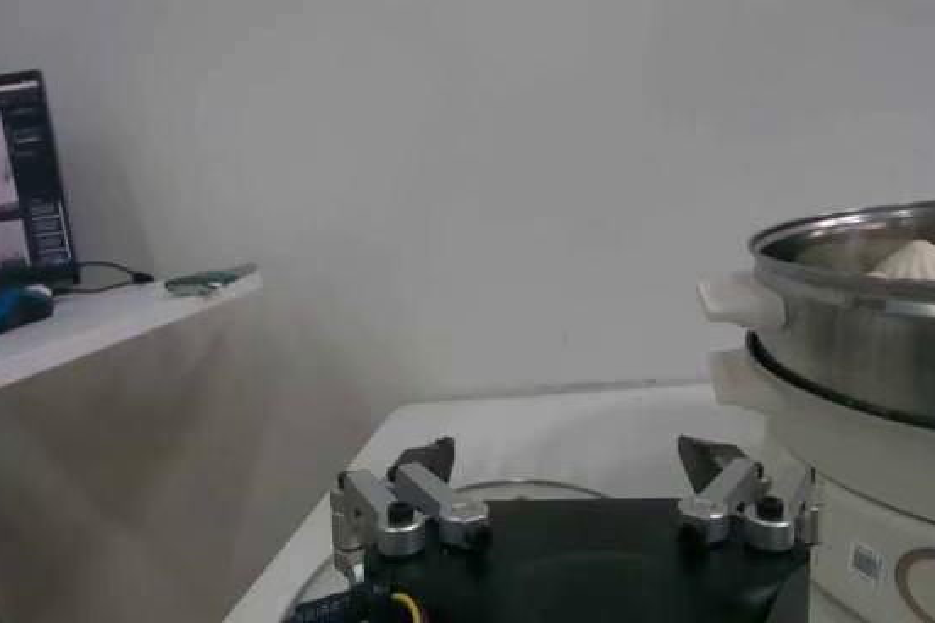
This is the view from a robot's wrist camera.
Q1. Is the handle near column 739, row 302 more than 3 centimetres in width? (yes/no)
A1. yes

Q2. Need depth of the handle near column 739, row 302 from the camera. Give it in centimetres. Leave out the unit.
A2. 34.0

